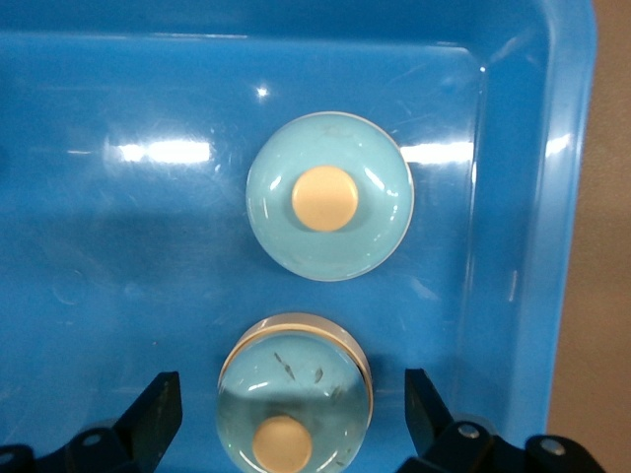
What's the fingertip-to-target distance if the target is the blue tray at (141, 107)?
My estimate: 0.131 metres.
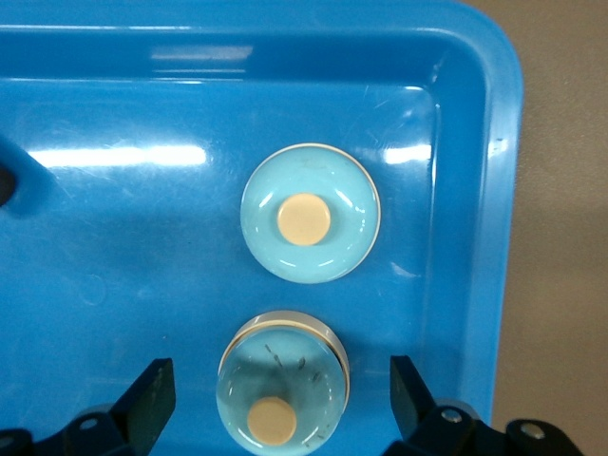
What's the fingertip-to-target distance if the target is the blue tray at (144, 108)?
My estimate: 0.139 metres.
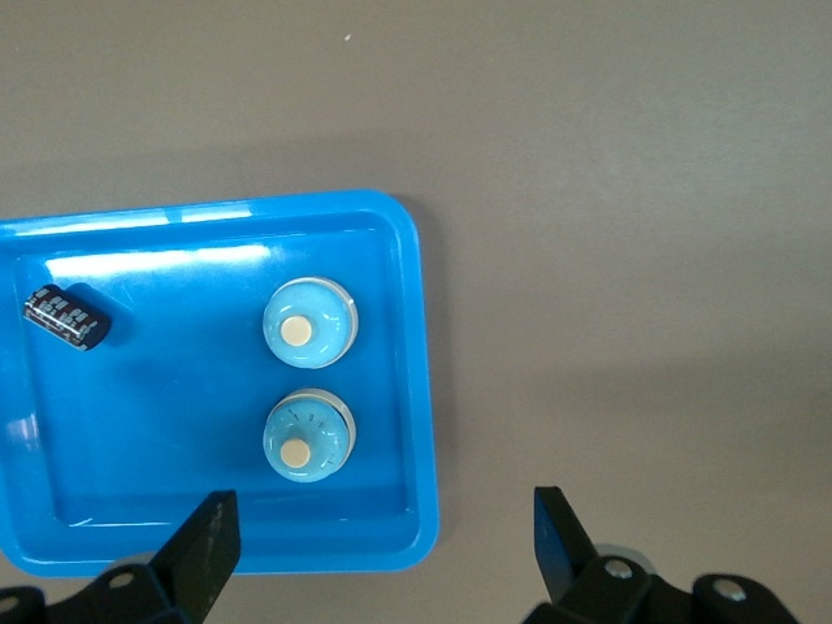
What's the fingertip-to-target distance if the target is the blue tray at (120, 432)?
My estimate: 0.312 metres.
